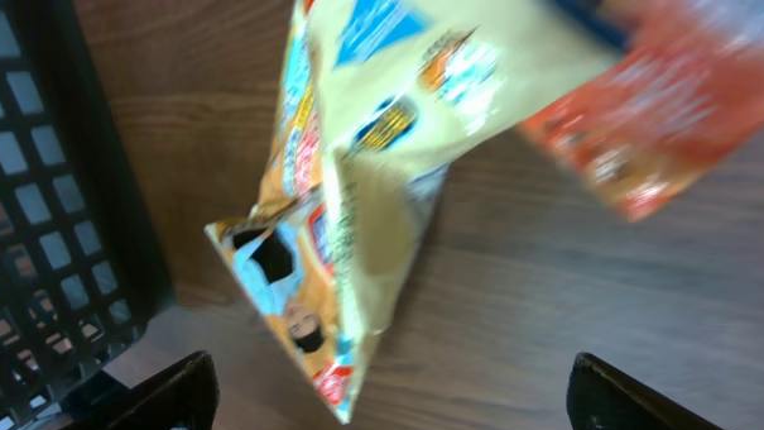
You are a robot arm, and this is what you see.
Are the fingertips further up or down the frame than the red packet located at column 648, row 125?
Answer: down
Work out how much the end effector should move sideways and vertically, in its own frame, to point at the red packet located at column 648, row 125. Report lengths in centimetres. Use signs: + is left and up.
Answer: (-7.0, 5.0)
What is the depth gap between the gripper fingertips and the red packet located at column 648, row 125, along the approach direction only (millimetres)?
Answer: 41
